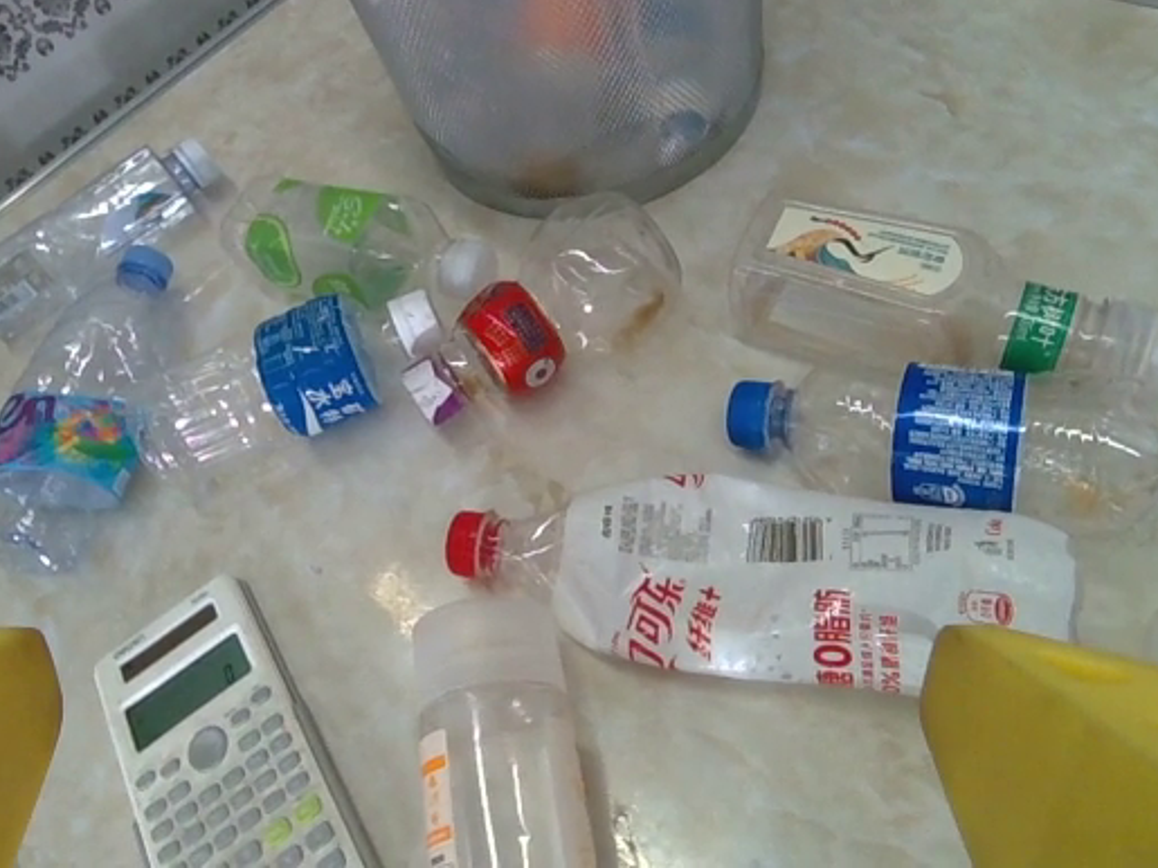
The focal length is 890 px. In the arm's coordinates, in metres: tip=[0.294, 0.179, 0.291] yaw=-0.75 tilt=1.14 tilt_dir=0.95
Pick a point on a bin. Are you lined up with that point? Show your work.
Bin: pixel (556, 14)
Where the gripper would land, going straight down: below the picture
Offset right in the picture: about -0.003 m
Offset up in the picture: about 0.328 m
Picture right, in the arm's axes = (cos(yaw), sin(yaw)) = (cos(-0.75), sin(-0.75)) = (0.732, -0.682)
Picture up, in the arm's axes = (-sin(yaw), cos(yaw)) = (0.682, 0.732)
Move = offset right * picture right + offset up * picture up = -0.003 * (0.732, -0.682) + 0.328 * (0.682, 0.732) = (0.222, 0.242) m
New position = tip + move = (0.294, 0.179) + (0.222, 0.242) = (0.516, 0.421) m
Distance to move = sqrt(0.222^2 + 0.242^2) = 0.328 m
Lined up (within 0.02 m)? 0.328 >= 0.02, so no
